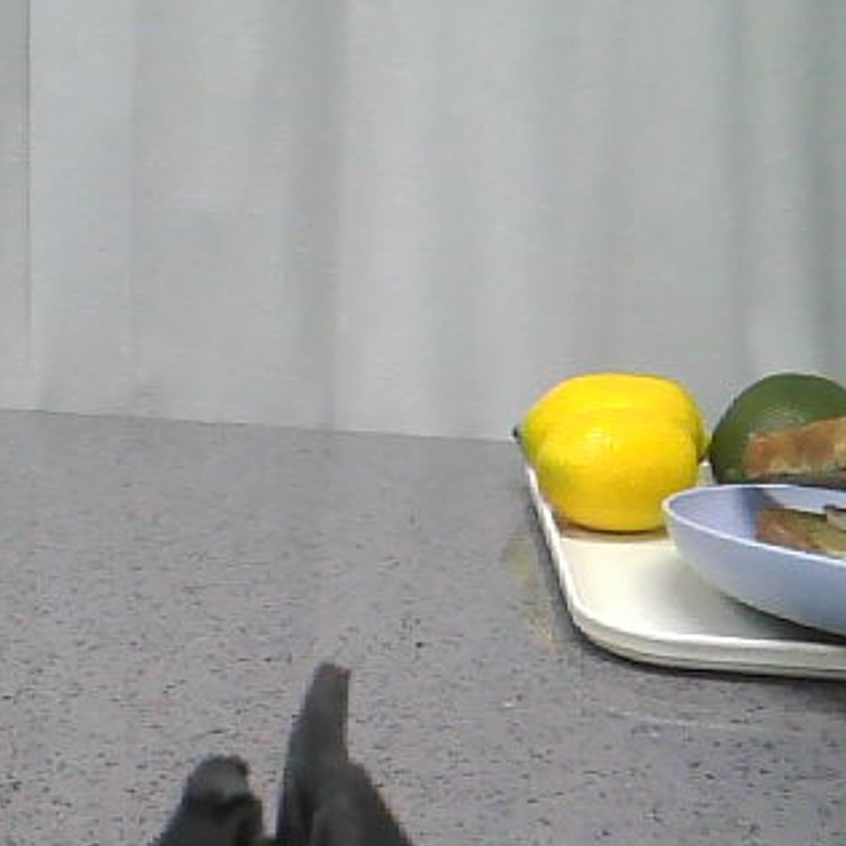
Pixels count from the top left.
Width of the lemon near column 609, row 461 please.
Around 0.068 m
